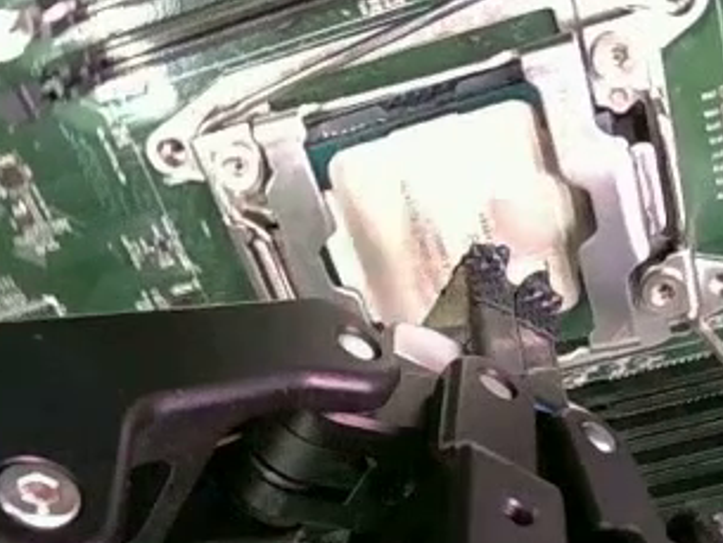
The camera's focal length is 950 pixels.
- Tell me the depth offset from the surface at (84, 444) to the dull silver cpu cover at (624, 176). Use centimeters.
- 8.3 cm
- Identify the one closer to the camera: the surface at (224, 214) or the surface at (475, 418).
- the surface at (475, 418)
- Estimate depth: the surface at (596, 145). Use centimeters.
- 16.0 cm
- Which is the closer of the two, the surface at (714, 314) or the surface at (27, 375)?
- the surface at (27, 375)
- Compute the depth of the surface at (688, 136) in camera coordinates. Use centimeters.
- 17.2 cm
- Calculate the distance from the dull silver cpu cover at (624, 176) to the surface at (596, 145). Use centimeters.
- 0.7 cm
